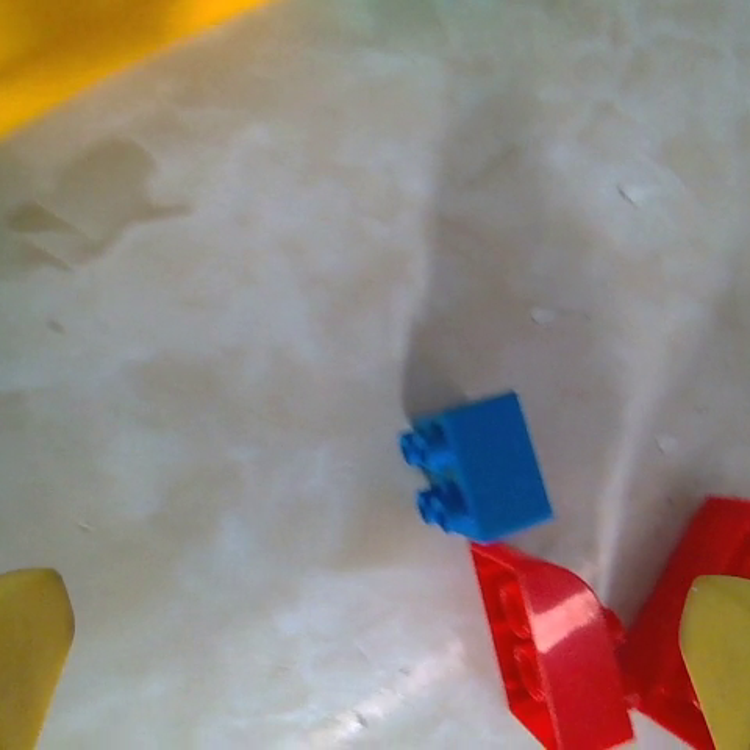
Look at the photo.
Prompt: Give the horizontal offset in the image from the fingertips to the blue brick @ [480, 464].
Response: Right by 2.4 cm.

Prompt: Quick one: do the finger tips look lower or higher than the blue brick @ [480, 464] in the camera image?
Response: Lower.

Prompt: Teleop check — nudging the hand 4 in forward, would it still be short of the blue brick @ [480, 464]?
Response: No.

